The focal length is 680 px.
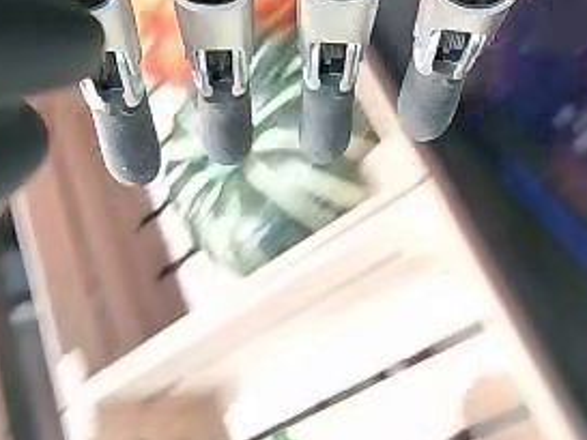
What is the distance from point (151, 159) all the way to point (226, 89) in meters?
0.03

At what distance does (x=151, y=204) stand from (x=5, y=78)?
0.80 metres

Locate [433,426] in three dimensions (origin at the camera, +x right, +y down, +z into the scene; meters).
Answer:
(0.123, 0.181, 0.581)

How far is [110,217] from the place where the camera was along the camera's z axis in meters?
0.79

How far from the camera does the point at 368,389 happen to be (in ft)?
2.05

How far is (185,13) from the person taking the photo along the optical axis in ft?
0.47

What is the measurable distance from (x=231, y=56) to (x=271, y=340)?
470 millimetres

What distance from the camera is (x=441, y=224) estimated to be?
46.2 centimetres

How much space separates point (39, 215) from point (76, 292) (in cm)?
9.1

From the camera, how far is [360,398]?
24.74 inches

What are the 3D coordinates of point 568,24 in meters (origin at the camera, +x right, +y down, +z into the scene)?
(0.219, -0.153, 0.578)

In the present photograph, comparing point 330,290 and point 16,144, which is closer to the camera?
point 16,144

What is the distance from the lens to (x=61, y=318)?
0.65 meters

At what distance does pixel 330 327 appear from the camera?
616 mm

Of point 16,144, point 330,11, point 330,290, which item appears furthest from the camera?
point 330,290

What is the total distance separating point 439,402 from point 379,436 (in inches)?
2.62

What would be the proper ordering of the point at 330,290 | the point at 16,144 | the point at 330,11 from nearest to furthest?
the point at 16,144, the point at 330,11, the point at 330,290

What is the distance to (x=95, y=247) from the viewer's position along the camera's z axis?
74.0 cm

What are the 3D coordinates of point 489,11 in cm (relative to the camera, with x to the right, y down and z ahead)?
(3.9, -4.1, 14.6)

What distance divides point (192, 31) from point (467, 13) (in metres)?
0.06

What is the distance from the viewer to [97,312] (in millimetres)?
686
